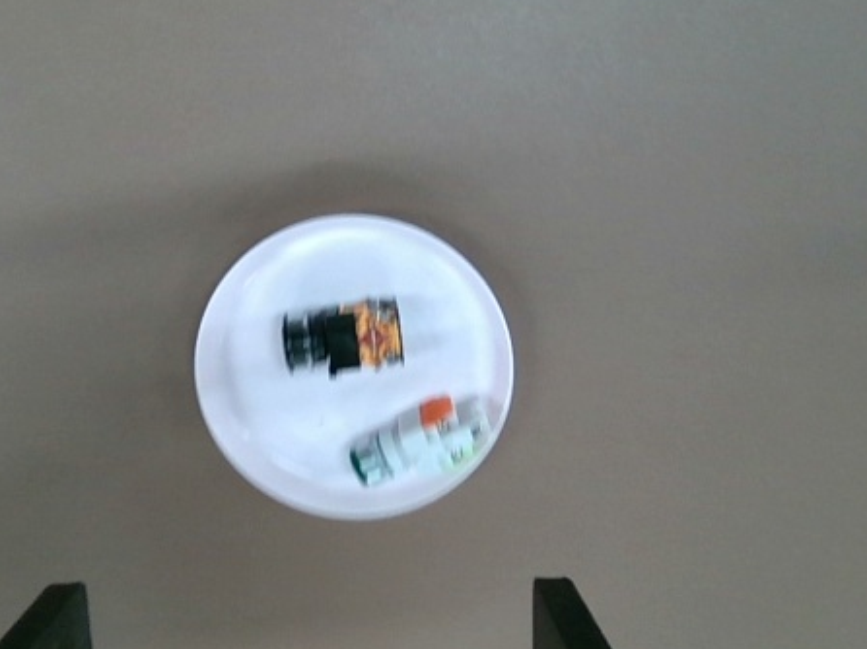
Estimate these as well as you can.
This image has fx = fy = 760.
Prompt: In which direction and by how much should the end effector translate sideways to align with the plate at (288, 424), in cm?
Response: Something like 3.0 centimetres left.

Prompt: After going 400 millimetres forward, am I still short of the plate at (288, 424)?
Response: no

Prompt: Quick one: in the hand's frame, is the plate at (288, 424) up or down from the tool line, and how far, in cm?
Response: Move the gripper 3.9 centimetres down.

